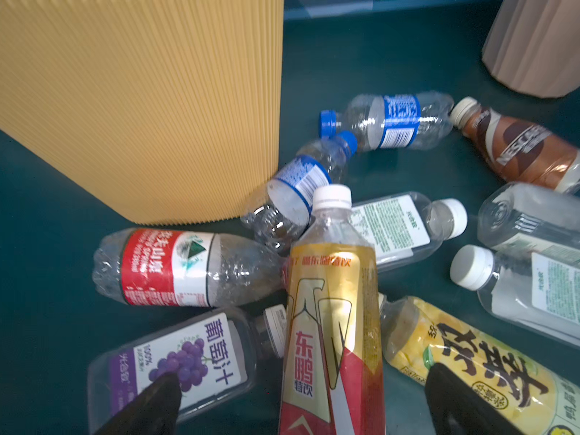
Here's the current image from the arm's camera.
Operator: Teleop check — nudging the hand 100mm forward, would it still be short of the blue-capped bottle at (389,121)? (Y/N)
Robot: Y
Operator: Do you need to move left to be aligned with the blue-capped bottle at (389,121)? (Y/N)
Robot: N
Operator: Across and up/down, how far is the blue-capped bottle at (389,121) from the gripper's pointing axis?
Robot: right 108mm, up 75mm
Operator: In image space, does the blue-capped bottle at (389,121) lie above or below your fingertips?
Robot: above
